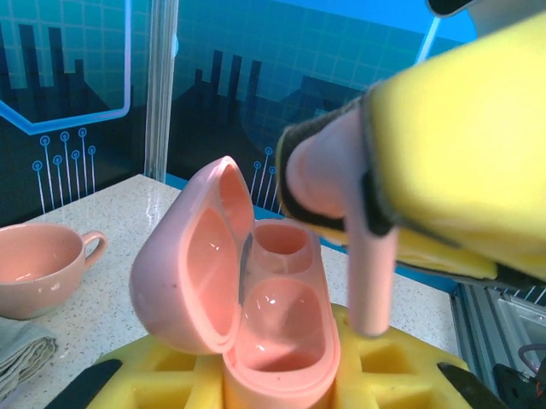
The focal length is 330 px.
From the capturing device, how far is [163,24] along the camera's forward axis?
659 millimetres

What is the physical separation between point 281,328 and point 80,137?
0.65 m

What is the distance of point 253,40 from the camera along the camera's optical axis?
636 mm

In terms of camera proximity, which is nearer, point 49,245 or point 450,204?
point 450,204

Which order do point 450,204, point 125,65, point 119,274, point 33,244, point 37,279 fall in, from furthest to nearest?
point 125,65
point 119,274
point 33,244
point 37,279
point 450,204

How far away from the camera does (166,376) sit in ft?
0.20

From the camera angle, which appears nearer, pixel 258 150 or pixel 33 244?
pixel 33 244

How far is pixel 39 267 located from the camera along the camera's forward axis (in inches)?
16.85

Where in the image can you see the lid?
(192, 264)

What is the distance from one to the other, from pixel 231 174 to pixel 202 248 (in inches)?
1.19

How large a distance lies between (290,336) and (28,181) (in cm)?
61.9

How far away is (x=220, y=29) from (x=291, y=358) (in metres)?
0.70

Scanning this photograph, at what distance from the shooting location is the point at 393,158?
0.125ft

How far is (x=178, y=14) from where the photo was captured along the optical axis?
2.188 ft

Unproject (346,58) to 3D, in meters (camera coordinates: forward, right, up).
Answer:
(0.593, 0.132, 0.262)

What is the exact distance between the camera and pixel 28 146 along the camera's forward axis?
51.5cm

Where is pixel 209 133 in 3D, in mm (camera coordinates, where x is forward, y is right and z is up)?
(744, -142, 158)

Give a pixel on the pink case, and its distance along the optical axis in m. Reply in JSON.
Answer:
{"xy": [277, 341], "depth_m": 0.066}

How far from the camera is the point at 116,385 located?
0.06 metres
